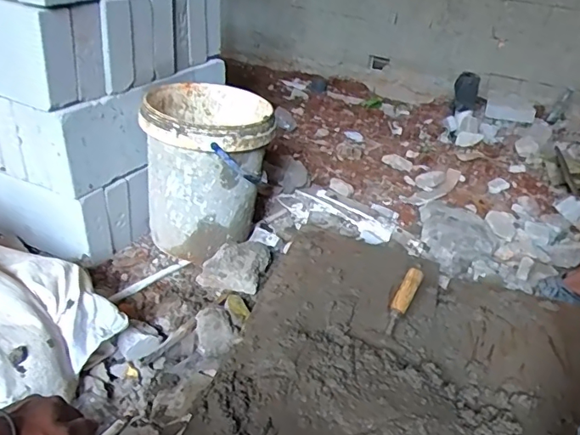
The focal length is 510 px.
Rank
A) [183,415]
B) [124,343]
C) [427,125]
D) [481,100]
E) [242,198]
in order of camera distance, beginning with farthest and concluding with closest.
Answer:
[481,100]
[427,125]
[242,198]
[124,343]
[183,415]

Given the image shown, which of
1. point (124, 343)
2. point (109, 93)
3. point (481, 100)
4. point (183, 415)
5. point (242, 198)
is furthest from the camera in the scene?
point (481, 100)

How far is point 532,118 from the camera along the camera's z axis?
2.644m

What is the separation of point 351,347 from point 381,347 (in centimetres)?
8.0

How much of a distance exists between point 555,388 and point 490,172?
1126mm

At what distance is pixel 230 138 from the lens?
1074mm

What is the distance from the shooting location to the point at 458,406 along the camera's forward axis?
0.881 m

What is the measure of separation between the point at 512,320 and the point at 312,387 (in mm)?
515

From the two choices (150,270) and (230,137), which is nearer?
(230,137)

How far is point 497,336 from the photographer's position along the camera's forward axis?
3.511 ft

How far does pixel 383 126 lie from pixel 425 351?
158.5 cm

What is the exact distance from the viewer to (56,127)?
1.016m

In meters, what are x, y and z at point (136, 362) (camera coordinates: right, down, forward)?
(-0.300, 0.282, 0.990)

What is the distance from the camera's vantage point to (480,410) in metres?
0.890

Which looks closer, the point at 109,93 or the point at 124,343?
the point at 124,343

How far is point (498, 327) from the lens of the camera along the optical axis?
1095 millimetres

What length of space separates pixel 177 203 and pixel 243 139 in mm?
221

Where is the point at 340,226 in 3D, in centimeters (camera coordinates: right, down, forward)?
(15.0, 2.6, 149.7)

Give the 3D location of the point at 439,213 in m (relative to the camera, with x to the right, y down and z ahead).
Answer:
(0.453, -0.012, 1.538)

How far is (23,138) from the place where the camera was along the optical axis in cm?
108.1

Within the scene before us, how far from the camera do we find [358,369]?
905 mm

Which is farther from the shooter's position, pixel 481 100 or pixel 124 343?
pixel 481 100

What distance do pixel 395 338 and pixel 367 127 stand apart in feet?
4.860
